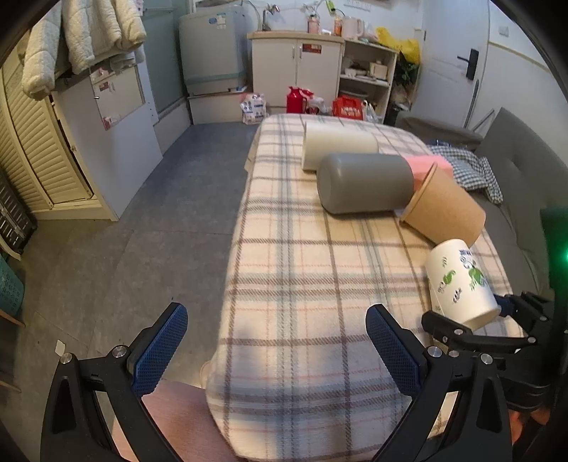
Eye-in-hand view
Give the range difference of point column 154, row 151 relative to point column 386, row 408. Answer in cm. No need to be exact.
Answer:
107 centimeters
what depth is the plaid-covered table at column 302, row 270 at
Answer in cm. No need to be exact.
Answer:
20 centimeters
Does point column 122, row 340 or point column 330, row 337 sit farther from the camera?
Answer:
point column 122, row 340
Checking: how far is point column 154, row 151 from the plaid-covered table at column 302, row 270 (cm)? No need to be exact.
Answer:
143 centimeters
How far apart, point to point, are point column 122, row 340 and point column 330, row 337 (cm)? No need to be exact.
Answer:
80 centimeters
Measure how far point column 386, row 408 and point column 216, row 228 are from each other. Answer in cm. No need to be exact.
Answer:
89 centimeters
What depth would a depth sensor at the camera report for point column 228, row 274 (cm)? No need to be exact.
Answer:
21 centimeters
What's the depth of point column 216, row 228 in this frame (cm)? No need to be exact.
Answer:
91 centimeters
